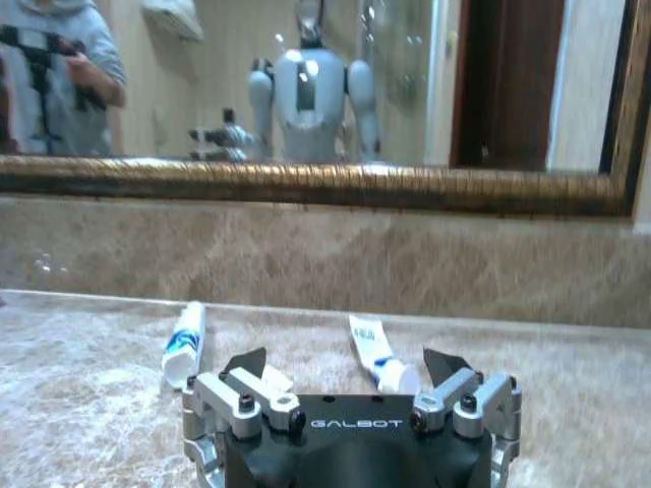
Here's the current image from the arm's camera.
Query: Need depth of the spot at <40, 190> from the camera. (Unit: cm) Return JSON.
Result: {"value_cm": 55.0}
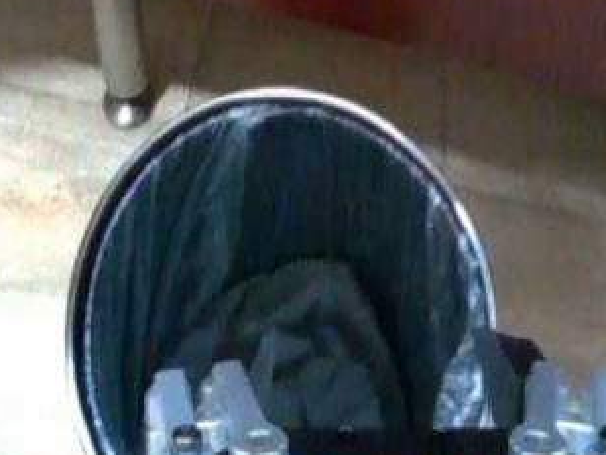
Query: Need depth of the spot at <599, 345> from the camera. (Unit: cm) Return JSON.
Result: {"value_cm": 67.3}
